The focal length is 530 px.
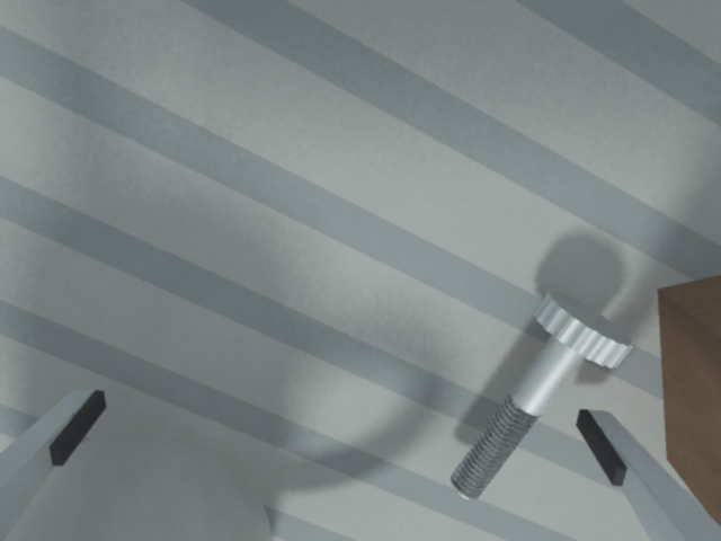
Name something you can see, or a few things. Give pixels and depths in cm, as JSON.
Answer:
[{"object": "bolt", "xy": [541, 384], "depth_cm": 11.0}]

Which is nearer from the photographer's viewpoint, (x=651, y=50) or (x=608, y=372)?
(x=651, y=50)

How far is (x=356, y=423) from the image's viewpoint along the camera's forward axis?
12.9cm

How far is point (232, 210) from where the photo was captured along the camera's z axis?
110mm

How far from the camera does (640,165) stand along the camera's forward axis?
0.348ft

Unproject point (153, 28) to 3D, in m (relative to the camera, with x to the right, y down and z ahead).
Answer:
(-0.038, -0.044, 0.097)

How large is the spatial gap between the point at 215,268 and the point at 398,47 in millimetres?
59

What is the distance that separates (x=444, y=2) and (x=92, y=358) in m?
0.11

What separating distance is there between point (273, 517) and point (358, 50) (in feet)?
0.39

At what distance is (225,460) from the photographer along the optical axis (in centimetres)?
13.4

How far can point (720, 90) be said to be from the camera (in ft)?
0.33

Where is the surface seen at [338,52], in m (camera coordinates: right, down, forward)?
(-0.004, -0.041, 0.098)

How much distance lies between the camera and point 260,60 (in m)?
0.10

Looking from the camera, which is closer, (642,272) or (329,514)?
(642,272)

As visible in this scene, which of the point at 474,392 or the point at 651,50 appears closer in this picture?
the point at 651,50

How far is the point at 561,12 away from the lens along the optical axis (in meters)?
0.10

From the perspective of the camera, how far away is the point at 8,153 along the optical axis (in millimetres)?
105

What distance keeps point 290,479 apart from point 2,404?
7.2 centimetres
